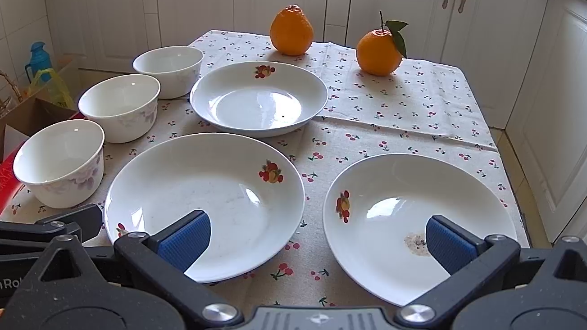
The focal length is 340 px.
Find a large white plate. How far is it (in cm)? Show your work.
Location: (249, 98)
Edge pixels: (190, 99), (326, 99)
Size in pixels = 326 − 190 = 136 px
Physical size ≈ 17.9 cm
Depth = focal length × physical size / size in pixels = 340 × 17.9 / 136 = 44.7 cm
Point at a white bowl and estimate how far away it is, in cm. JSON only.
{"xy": [124, 102], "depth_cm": 40.0}
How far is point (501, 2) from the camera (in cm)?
104.4
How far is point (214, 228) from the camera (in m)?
0.281
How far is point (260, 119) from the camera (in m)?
0.433
